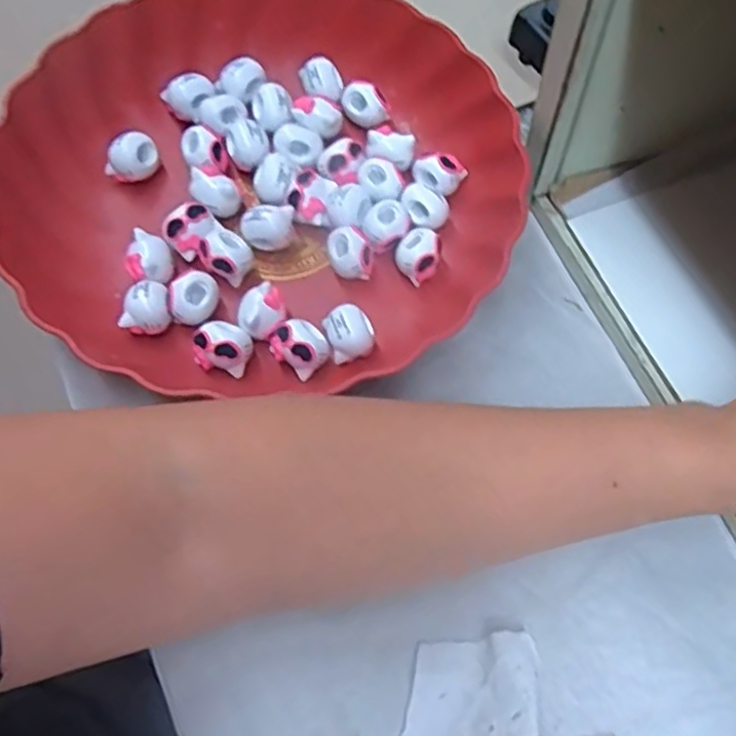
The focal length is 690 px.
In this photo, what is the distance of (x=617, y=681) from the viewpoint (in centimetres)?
27.9

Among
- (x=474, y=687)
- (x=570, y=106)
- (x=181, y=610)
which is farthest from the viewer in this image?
(x=570, y=106)

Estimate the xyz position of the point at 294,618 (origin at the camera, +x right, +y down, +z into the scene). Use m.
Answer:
(-0.030, 0.105, 0.289)

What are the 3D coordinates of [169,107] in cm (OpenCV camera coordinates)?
(-10.7, -14.2, 40.1)

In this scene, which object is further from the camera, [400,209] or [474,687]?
[400,209]

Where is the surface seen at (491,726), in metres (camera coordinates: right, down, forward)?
(0.049, 0.143, 0.265)

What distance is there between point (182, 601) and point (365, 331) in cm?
15.2

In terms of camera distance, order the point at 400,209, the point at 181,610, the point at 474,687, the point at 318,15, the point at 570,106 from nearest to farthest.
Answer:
1. the point at 181,610
2. the point at 474,687
3. the point at 570,106
4. the point at 400,209
5. the point at 318,15

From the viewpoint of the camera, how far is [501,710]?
267mm

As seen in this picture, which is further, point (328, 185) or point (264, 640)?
point (328, 185)

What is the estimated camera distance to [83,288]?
13.81 inches

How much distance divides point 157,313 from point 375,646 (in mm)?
183

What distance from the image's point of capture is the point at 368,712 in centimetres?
27.7

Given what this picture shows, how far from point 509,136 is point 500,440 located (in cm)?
17.4

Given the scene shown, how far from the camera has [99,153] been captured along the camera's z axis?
387 millimetres

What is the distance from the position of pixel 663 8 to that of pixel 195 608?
0.297m

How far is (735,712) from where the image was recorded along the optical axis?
0.270 metres

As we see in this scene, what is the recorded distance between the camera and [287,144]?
0.379m

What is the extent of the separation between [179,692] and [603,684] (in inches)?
6.89

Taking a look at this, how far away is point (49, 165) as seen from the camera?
1.210 ft

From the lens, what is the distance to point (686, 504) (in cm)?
24.3

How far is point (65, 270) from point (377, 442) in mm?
192

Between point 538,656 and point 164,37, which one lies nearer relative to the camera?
point 538,656
